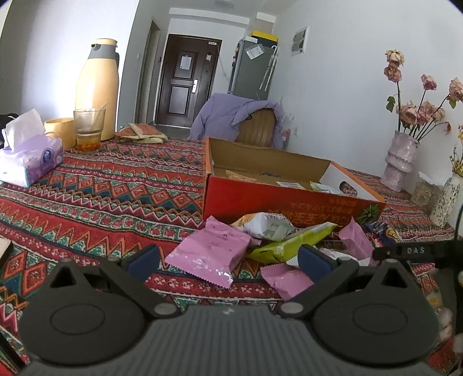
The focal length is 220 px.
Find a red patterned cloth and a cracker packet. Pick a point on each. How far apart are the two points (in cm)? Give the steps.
Red patterned cloth: at (124, 197), depth ≈ 30.7 cm
Cracker packet: at (270, 226), depth ≈ 24.1 cm
Gap across the image ≈ 21.2 cm
Depth gap = 30.7 − 24.1 = 6.6 cm
Straight-line distance = √(gap across the image² + depth gap²) = √(21.2² + 6.6²) = 22.2 cm
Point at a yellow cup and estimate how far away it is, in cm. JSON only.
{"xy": [63, 130], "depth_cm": 40.6}
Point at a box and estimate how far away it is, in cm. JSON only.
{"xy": [229, 199], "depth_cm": 28.0}
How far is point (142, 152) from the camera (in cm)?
50.7
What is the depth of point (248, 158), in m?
0.494
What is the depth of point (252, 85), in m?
2.848
